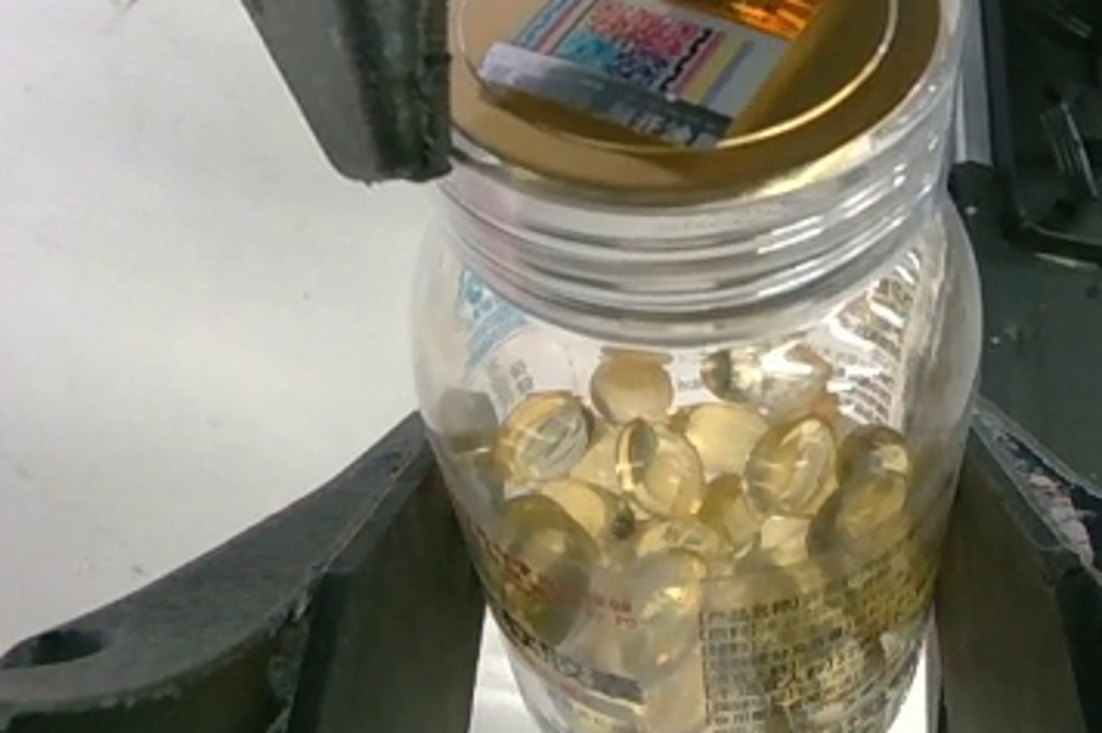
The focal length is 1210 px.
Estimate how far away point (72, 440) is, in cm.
23.8
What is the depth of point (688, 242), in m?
0.075
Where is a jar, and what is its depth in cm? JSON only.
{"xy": [698, 292], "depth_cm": 7.9}
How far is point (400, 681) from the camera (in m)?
0.098
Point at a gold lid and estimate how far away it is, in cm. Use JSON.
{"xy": [803, 4], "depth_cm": 8.2}
